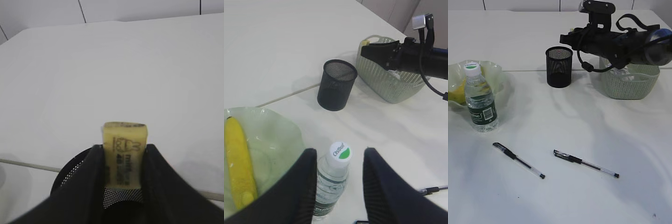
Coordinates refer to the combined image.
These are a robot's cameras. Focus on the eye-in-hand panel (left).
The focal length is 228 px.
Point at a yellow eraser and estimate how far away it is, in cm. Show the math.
Location: (125, 146)
Endpoints: (125, 122), (125, 189)
Size in pixels = 189 - 122 = 67 px
Actual size ~ 3.4 cm
Distance = focal length * actual size / size in pixels = 228 * 3.4 / 67 = 11.6 cm
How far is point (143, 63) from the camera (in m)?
0.531
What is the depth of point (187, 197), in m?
0.072
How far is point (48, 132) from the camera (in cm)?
41.1
